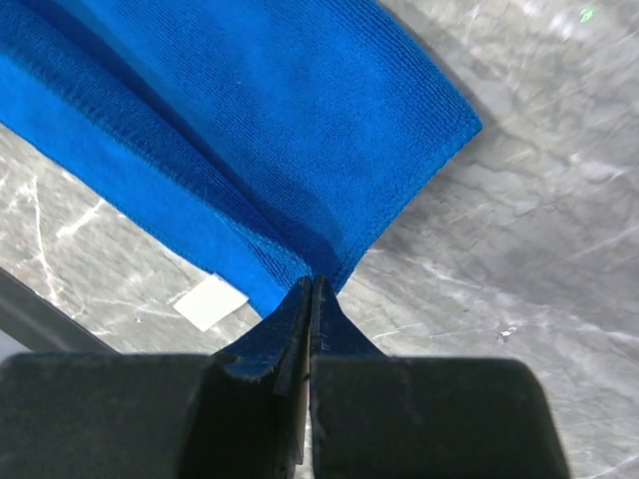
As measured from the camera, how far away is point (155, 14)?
0.155m

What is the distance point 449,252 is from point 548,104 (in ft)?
0.227

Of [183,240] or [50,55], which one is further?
[183,240]

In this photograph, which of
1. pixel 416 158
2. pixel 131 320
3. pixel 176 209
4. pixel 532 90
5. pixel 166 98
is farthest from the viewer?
pixel 131 320

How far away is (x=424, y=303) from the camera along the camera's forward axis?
0.191 metres

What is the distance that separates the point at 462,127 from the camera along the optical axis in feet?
0.444

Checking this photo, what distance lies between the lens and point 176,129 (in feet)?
0.582

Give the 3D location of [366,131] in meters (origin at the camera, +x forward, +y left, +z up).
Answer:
(0.149, -0.015, 0.040)

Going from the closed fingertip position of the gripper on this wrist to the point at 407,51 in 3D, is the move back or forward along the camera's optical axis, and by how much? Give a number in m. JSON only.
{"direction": "back", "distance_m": 0.020}

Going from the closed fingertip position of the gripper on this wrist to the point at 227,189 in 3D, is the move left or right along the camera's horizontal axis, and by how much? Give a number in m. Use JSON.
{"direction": "left", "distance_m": 0.041}

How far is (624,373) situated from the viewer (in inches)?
6.75

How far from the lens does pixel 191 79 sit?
163 millimetres

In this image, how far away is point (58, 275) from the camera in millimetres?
311

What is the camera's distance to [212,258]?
0.225m

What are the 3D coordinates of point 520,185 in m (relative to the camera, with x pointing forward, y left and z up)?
(0.143, -0.071, 0.019)

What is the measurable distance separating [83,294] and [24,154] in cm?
12.3

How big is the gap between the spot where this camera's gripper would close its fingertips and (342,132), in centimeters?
6.0

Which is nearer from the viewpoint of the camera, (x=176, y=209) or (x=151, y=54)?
(x=151, y=54)

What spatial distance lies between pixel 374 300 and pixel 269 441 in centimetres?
14.5

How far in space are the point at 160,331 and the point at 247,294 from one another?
113mm

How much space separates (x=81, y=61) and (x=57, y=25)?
0.059 ft

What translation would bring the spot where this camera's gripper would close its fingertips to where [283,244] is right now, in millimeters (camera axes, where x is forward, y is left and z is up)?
(33, 15, 15)

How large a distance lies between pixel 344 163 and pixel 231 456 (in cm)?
12.8

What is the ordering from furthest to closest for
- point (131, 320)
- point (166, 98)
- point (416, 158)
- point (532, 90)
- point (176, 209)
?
point (131, 320) → point (176, 209) → point (166, 98) → point (416, 158) → point (532, 90)

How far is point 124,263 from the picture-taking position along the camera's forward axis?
26.7 cm

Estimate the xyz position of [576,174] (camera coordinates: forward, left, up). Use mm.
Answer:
(134, -86, 22)

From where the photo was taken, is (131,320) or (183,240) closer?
(183,240)
